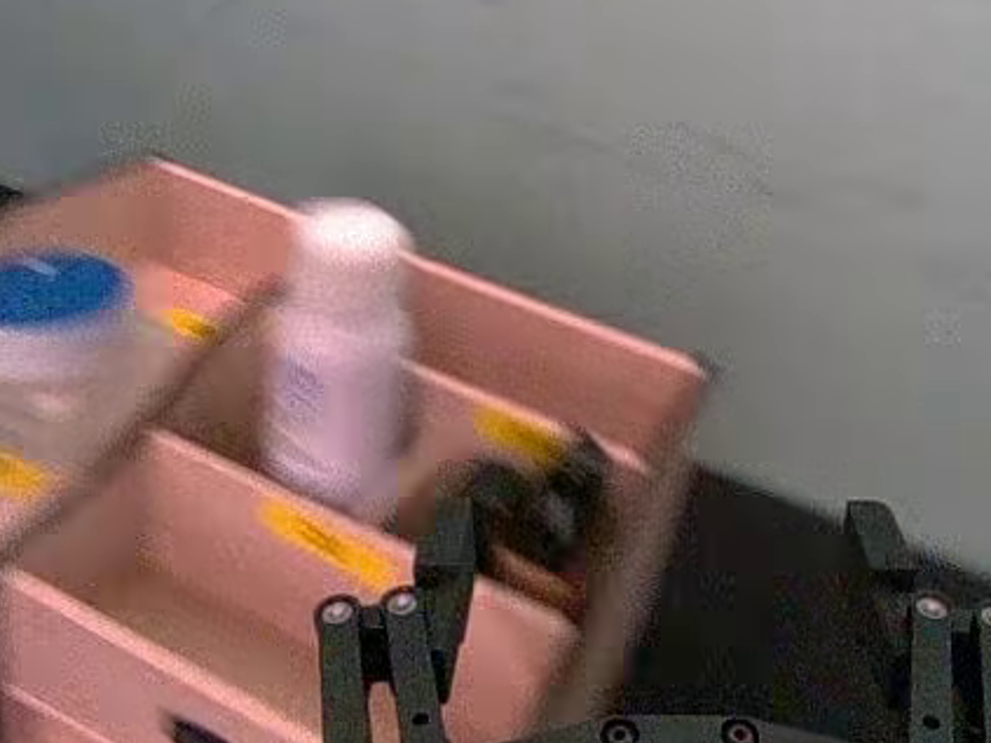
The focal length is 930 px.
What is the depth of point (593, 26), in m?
0.458
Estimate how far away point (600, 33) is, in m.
0.458
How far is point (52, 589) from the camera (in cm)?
27.0
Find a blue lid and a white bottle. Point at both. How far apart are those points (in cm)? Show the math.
Blue lid: at (26, 291), depth ≈ 31.2 cm
White bottle: at (338, 333), depth ≈ 28.8 cm
Gap in the image plane ≈ 11.5 cm
Depth gap = 31.2 − 28.8 = 2.4 cm
Distance = √(gap in the image plane² + depth gap²) = √(11.5² + 2.4²) = 11.7 cm
